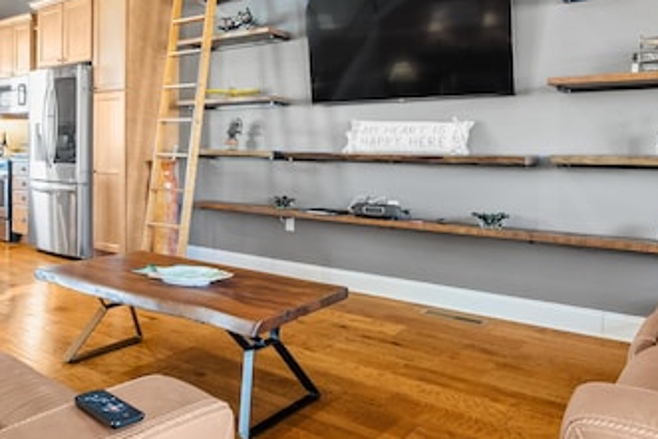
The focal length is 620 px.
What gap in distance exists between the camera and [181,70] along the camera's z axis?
5.19m

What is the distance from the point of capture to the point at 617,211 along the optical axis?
3.51 metres

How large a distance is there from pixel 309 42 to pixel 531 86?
149 centimetres

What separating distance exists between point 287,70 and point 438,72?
47.7 inches

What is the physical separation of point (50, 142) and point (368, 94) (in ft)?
9.85

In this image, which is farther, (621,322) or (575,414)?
(621,322)

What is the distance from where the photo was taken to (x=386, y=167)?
13.7ft

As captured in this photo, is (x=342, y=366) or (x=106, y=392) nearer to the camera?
(x=106, y=392)

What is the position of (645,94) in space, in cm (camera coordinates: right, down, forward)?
(158, -66, 337)

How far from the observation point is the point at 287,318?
7.14 ft

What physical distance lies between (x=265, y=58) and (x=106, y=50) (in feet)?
4.83

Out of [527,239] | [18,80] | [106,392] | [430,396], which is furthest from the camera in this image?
[18,80]

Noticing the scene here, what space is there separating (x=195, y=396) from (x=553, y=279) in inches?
121

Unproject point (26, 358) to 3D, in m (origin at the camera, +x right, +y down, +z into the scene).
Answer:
(-1.42, 0.65, 2.79)

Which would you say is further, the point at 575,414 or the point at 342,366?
the point at 342,366

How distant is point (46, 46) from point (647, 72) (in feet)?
16.2

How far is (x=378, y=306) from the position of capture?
13.1 ft

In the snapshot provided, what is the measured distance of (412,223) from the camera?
3782 millimetres

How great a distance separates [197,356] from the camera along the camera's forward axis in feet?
9.71

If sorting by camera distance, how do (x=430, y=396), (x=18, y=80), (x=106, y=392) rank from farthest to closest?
(x=18, y=80)
(x=430, y=396)
(x=106, y=392)

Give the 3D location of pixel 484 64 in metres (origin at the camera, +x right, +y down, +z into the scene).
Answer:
(0.88, -0.91, 3.69)

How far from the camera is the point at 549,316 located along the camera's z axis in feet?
12.3

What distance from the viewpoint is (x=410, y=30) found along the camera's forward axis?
388cm
